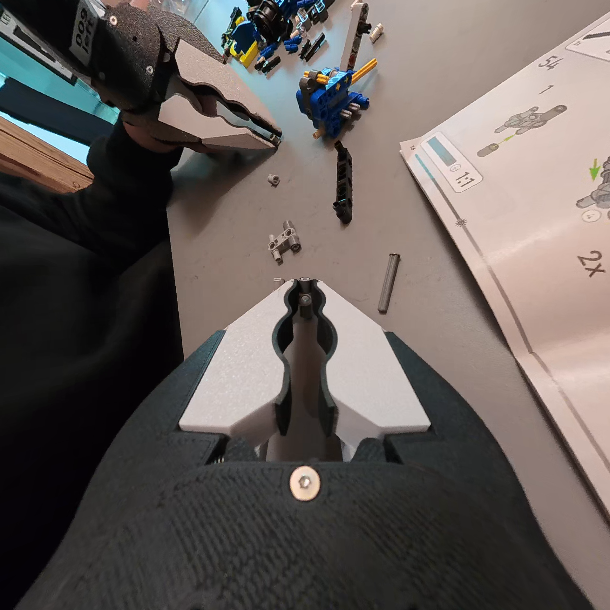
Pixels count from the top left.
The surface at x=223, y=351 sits 8.5 centimetres from the camera.
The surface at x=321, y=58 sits 23.4 centimetres from the camera.
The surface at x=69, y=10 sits 17.3 centimetres from the camera.
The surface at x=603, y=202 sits 8.5 centimetres from the camera.
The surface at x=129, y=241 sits 34.9 centimetres from the camera.
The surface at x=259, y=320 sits 10.0 centimetres from the camera.
